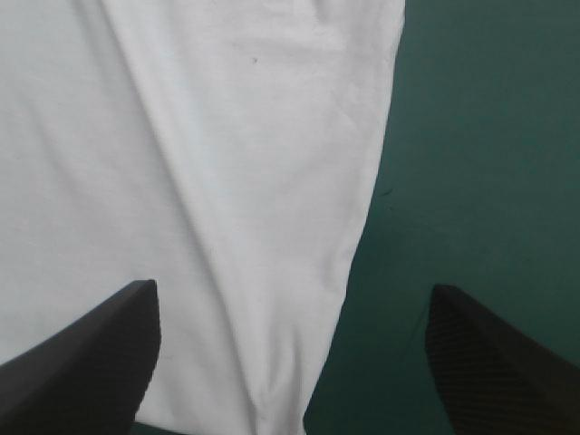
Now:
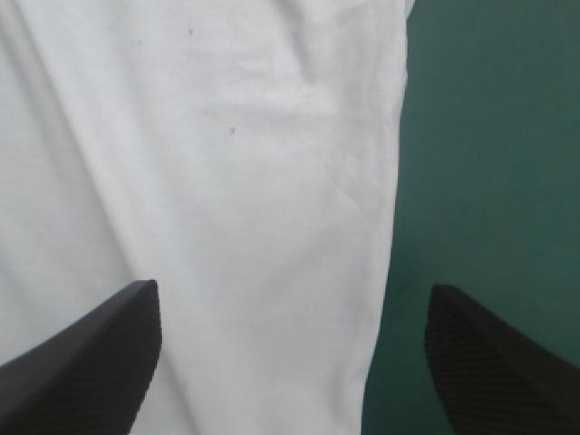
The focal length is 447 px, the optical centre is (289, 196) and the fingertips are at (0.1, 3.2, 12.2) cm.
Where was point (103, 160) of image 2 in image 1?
[147, 80]
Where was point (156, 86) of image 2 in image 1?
[192, 19]
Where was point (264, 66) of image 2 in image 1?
[285, 8]
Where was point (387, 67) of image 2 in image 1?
[388, 12]
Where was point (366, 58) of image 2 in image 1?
[371, 5]
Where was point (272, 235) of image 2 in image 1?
[283, 146]
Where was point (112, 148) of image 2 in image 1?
[155, 69]
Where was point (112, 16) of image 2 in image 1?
out of view
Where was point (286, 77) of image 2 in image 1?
[303, 17]
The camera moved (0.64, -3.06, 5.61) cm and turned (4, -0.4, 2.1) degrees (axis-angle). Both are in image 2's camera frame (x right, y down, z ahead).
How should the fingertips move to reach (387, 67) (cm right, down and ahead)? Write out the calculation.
Same point in image 1: (388, 12)
Lens distortion: small
Without the rotation = (388, 12) rotated by (-4, 0.4, -2.1) degrees = (383, 44)
Disparity in y = 44 − 67 = -23 px
Pixels from centre = 44 − 196 = -152 px
Depth = (focal length × move down − pixels from centre × move ahead) / disparity = (447 × (-3.06) − (-152) × 5.61) / (-23) = (-1367.82 − (-852.72)) / (-23) = -515.1 / (-23) = 22.4 cm
Right of the camera = (x − centre x) × depth / focal length = (387 − 289) × 22.4 / 447 = 4.9 cm
Down from the camera = (y − centre y) × depth / focal length = (67 − 196) × 22.4 / 447 = -6.5 cm
Offset = (right, down, depth) − fingertips = (4.9, -6.5, 22.4) − (0.1, 3.2, 12.2) = (4.8, -9.7, 10.2) cm
Is that point where the fingertips would close? no
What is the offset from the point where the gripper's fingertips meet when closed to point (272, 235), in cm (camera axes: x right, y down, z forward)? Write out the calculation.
Same point in image 1: (283, 146)
Lens distortion: small
Without the rotation = (283, 146) rotated by (-4, 0.4, -2.1) degrees = (285, 178)
Disparity in y = 178 − 235 = -57 px
Pixels from centre = 178 − 196 = -18 px
Depth = (focal length × move down − pixels from centre × move ahead) / disparity = (447 × (-3.06) − (-18) × 5.61) / (-57) = (-1367.82 − (-100.98)) / (-57) = -1266.84 / (-57) = 22.2 cm
Right of the camera = (x − centre x) × depth / focal length = (272 − 289) × 22.2 / 447 = -0.8 cm
Down from the camera = (y − centre y) × depth / focal length = (235 − 196) × 22.2 / 447 = 1.9 cm
Offset = (right, down, depth) − fingertips = (-0.8, 1.9, 22.2) − (0.1, 3.2, 12.2) = (-0.9, -1.3, 10.0) cm
Is that point where the fingertips would close? no
